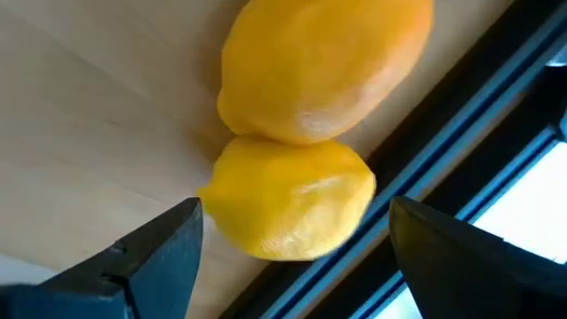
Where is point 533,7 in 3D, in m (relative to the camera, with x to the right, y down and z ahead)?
(0.104, -0.064, 0.154)

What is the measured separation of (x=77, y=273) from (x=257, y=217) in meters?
0.061

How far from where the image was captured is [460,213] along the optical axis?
193mm

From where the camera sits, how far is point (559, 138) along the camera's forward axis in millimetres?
191

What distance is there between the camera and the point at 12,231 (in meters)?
0.125

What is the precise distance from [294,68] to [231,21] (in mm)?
39

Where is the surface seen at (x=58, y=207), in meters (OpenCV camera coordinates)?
(-0.086, 0.018, 0.128)

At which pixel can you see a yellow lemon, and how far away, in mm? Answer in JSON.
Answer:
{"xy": [287, 200], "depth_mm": 116}

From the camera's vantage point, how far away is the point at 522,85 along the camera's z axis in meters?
0.163

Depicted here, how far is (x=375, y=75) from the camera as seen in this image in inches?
4.03

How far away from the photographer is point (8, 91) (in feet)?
0.342

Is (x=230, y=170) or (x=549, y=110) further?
(x=549, y=110)

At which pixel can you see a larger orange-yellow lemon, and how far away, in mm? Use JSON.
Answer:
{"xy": [329, 44], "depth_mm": 94}

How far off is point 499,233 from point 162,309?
0.234 metres

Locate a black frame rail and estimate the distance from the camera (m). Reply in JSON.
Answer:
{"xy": [476, 103], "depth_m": 0.160}

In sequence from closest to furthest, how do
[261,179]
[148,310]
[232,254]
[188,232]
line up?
[148,310], [188,232], [261,179], [232,254]

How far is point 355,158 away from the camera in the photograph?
0.131m

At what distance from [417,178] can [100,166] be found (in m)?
0.140

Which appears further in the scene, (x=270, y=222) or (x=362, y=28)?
(x=270, y=222)

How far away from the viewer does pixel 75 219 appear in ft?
0.434
